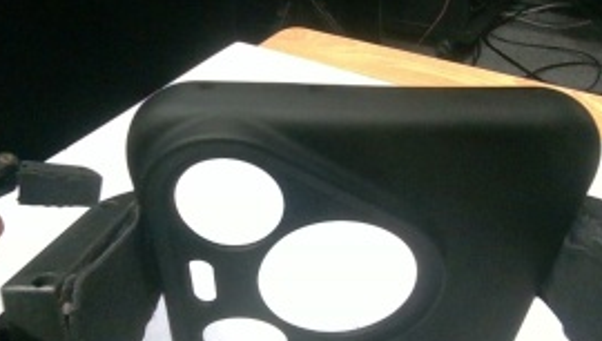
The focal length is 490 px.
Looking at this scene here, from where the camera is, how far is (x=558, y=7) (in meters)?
1.889

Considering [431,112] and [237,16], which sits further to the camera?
[237,16]

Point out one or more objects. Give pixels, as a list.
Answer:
- black phone case [353,259]

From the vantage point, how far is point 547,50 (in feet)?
5.560

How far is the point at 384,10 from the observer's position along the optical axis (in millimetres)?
1597

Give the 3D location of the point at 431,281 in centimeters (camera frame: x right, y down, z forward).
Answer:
(2.3, 2.0, 8.6)

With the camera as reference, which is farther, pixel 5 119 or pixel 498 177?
pixel 5 119

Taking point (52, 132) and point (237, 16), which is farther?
point (237, 16)

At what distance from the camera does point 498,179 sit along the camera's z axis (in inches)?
3.03

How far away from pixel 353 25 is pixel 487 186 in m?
1.626

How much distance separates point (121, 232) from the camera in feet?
0.261

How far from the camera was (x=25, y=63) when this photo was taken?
0.946m

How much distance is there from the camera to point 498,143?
0.075m

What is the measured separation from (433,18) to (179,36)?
809 millimetres

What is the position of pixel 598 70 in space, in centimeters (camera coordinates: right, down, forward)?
(95.5, -32.1, 156.2)

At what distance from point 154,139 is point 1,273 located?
1.201 ft

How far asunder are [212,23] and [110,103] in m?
0.418

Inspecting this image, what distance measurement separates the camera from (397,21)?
1620mm
